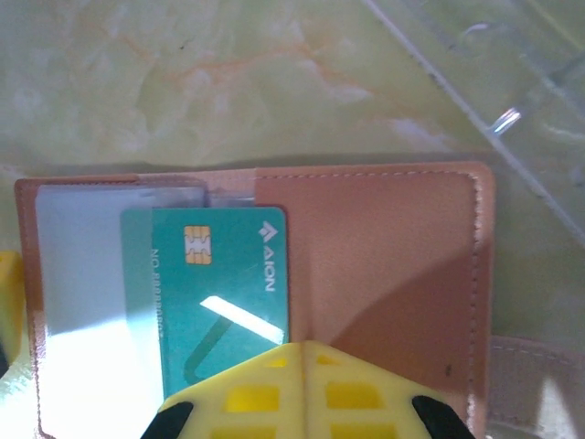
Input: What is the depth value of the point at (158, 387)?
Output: About 11.8 cm.
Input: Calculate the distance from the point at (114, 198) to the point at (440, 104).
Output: About 10.2 cm.
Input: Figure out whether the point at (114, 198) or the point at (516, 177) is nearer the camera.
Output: The point at (516, 177).
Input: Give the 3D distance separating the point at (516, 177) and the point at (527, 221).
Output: About 1.1 cm.
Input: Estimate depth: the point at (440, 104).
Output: About 8.7 cm.
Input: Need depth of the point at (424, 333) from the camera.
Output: About 9.0 cm.
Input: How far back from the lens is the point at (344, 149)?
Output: About 9.6 cm.
